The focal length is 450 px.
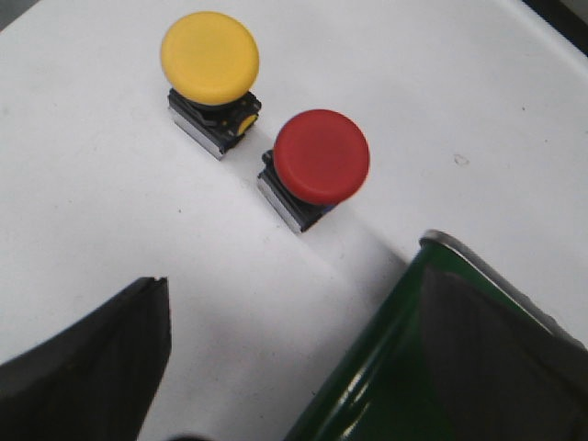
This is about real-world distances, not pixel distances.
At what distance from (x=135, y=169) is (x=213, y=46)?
9.1 centimetres

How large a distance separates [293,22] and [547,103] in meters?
0.166

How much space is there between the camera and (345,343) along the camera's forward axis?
236 mm

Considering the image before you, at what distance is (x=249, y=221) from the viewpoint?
9.49 inches

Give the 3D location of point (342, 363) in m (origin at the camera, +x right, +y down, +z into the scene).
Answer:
(0.018, 0.063, 0.174)

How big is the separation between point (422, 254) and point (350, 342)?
7.6 cm

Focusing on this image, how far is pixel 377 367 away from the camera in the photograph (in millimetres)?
167

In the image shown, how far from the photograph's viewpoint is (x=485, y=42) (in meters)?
0.288

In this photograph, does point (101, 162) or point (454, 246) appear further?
point (101, 162)

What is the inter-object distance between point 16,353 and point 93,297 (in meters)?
0.041

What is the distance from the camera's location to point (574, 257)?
26.5cm

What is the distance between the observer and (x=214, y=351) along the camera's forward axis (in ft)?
0.737

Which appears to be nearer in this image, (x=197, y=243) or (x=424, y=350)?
(x=424, y=350)

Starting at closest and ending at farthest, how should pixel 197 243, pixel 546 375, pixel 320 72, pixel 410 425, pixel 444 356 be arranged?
1. pixel 546 375
2. pixel 444 356
3. pixel 410 425
4. pixel 197 243
5. pixel 320 72

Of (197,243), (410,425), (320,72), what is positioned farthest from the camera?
(320,72)

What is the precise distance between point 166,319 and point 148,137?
0.149 meters

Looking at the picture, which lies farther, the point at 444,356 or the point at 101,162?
the point at 101,162

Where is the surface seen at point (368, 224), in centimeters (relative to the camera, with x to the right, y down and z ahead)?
(4.1, 1.4, 25.1)

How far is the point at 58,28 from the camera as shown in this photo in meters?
0.247

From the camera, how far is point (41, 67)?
0.241 metres

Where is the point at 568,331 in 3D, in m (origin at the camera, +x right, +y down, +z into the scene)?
(0.154, 0.074, 0.256)

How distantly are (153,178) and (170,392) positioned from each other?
0.350 feet

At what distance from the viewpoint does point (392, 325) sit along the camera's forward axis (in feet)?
0.566
